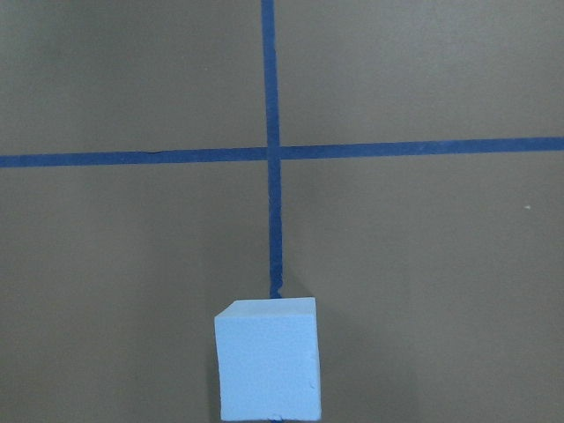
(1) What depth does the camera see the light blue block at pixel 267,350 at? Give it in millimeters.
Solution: 231 millimetres.
